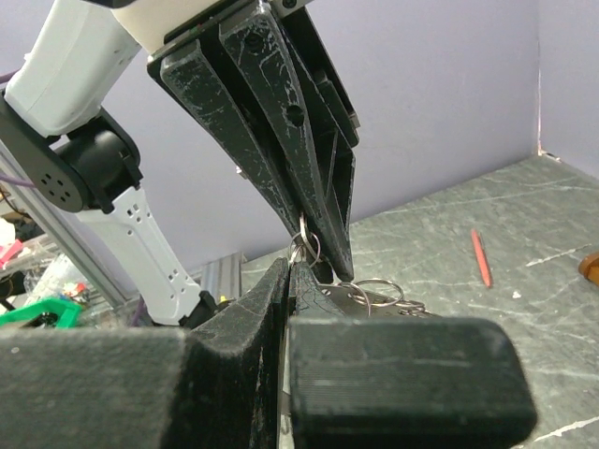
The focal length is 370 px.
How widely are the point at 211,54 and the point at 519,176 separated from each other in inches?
30.92

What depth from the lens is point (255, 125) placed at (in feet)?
0.542

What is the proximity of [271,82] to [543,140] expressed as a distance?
2.880ft

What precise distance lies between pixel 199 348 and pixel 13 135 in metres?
0.410

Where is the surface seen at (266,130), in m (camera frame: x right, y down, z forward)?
(-0.019, -0.042, 0.170)

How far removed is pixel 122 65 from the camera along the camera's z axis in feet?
0.967

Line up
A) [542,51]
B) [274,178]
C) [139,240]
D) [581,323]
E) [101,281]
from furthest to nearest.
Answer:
[101,281]
[542,51]
[581,323]
[139,240]
[274,178]

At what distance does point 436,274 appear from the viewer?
62.5 centimetres

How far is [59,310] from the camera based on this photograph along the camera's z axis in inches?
31.57

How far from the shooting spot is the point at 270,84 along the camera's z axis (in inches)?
5.84

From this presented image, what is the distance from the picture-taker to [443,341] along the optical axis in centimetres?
3.6

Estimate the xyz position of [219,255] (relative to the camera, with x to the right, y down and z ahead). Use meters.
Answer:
(-0.202, 0.079, 0.857)

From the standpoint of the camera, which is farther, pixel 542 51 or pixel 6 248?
pixel 6 248

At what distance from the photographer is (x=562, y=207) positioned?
0.657 m

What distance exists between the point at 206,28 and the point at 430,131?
0.707 metres

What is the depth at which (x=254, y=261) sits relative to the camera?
822 mm

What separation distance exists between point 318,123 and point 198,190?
620 mm

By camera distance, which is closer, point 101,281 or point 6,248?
point 101,281

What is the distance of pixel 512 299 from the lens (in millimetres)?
538

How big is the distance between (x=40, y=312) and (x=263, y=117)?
2.881ft

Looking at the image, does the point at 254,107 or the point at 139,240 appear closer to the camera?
the point at 254,107

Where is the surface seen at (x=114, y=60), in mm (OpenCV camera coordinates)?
(-148, -125, 282)

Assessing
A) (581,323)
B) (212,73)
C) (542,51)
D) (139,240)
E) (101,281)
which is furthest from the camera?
(101,281)
